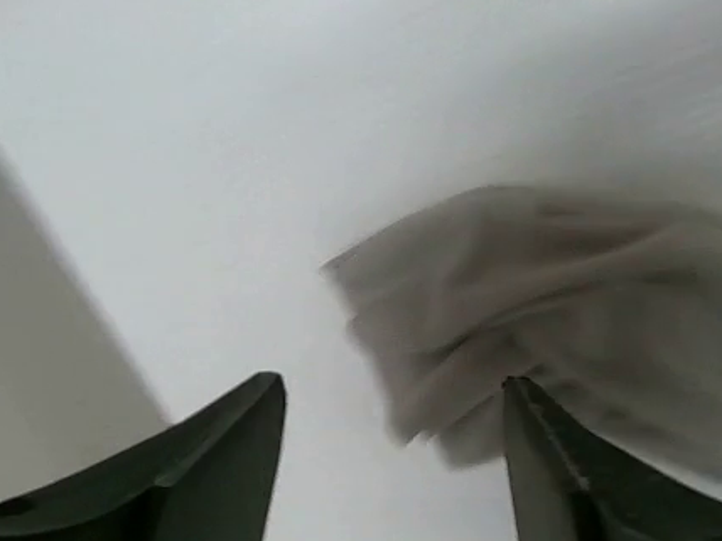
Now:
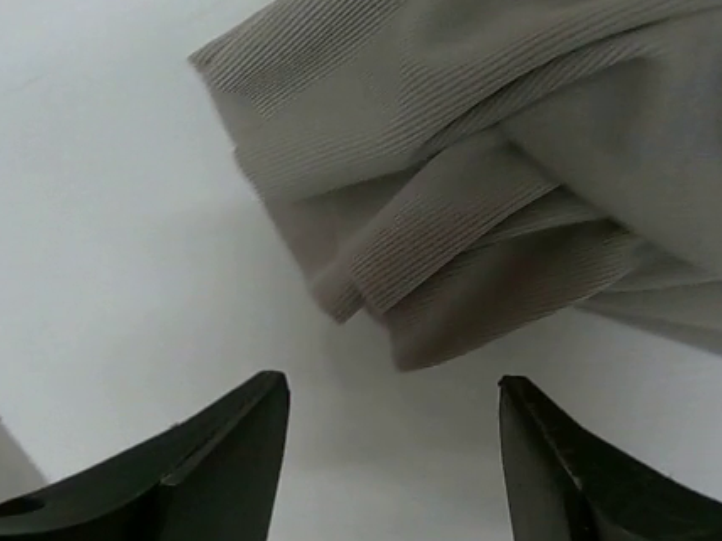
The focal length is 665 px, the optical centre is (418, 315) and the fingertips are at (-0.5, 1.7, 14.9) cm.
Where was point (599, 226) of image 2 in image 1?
[568, 388]
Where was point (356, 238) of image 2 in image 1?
[417, 389]
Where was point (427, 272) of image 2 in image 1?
[463, 410]
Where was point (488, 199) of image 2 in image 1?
[497, 369]
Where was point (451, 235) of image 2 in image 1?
[476, 389]
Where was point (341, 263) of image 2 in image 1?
[408, 402]
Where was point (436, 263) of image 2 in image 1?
[468, 405]
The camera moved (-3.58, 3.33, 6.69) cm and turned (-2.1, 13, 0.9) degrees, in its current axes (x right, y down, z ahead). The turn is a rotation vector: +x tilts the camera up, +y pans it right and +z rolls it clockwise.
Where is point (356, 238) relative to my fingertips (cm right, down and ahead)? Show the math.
Same point in image 1: (417, 389)
Lens distortion: small
With the camera's turn undone = (417, 389) rotated by (2.1, -13, -0.9) degrees = (265, 367)
Shift in y = 367 − 238 = 129 px
Pixels from centre = 367 − 315 = 52 px
Depth = (focal length × move down − pixels from centre × move ahead) ÷ shift = (665 × 3.33 − 52 × 6.69) ÷ 129 = (2214.45 − 347.88) ÷ 129 = 1866.57 ÷ 129 = 14.5 cm
Right of the camera = (x − centre x) × depth ÷ focal length = (356 − 418) × 14.5 ÷ 665 = -1.4 cm
Down from the camera = (y − centre y) × depth ÷ focal length = (238 − 315) × 14.5 ÷ 665 = -1.7 cm
From the fingertips = (right, down, depth) − fingertips = (-1.4, -1.7, 14.5) − (-0.5, 1.7, 14.9) = (-0.9, -3.4, -0.4) cm
Would the fingertips close on that exact spot? no
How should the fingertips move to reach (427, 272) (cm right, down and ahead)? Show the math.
Same point in image 1: (463, 410)
Lens distortion: small
With the camera's turn undone = (463, 410) rotated by (2.1, -13, -0.9) degrees = (313, 386)
Shift in x = 313 − 427 = -114 px
Pixels from centre = 313 − 418 = -105 px
Depth = (focal length × move right − pixels from centre × move ahead) ÷ shift = (665 × (-3.58) − (-105) × 6.69) ÷ (-114) = (-2380.7 − (-702.45)) ÷ (-114) = -1678.25 ÷ (-114) = 14.7 cm
Right of the camera = (x − centre x) × depth ÷ focal length = (427 − 418) × 14.7 ÷ 665 = 0.2 cm
Down from the camera = (y − centre y) × depth ÷ focal length = (272 − 315) × 14.7 ÷ 665 = -1.0 cm
From the fingertips = (right, down, depth) − fingertips = (0.2, -1.0, 14.7) − (-0.5, 1.7, 14.9) = (0.7, -2.7, -0.2) cm
Would the fingertips close on that exact spot? no
